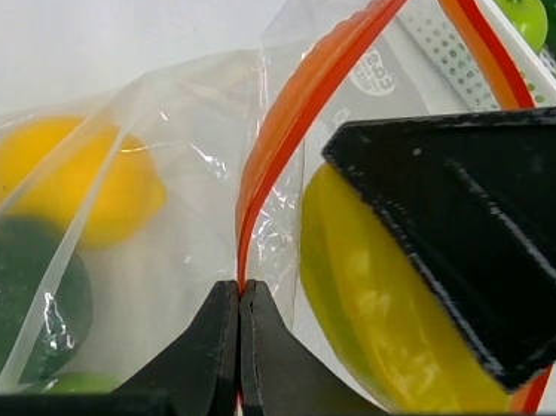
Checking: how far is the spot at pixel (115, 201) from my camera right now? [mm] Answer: About 300 mm
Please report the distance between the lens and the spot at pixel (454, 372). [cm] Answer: About 15.9 cm
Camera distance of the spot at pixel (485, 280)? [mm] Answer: About 139 mm
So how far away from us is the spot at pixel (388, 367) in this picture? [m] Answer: About 0.162 m
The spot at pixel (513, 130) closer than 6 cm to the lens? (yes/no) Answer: No
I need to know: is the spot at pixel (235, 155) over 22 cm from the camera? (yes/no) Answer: Yes
